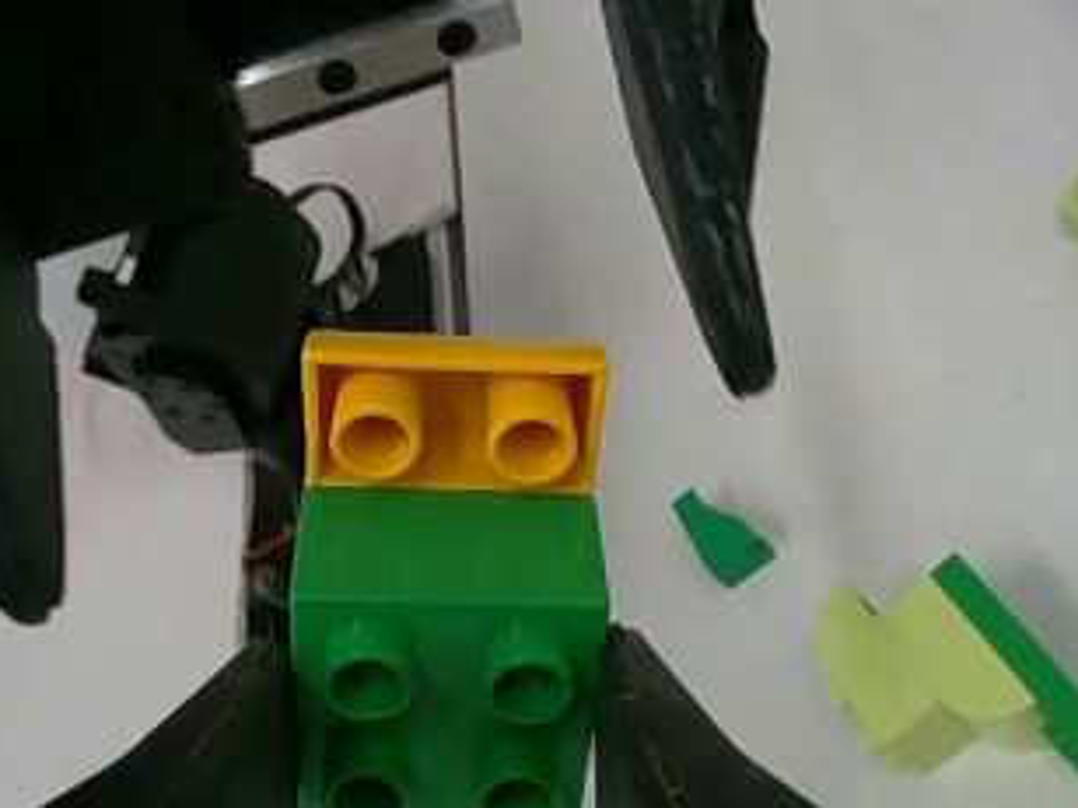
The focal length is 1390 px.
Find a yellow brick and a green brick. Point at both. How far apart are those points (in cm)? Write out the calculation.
Yellow brick: at (918, 736), depth ≈ 36.8 cm
Green brick: at (449, 613), depth ≈ 13.6 cm
Gap across the image ≈ 12.8 cm
Depth gap = 36.8 - 13.6 = 23.2 cm
Distance = sqrt(gap across the image^2 + depth gap^2) = sqrt(12.8^2 + 23.2^2) = 26.5 cm
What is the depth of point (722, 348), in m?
0.165
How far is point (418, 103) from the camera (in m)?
0.677
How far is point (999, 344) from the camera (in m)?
0.431
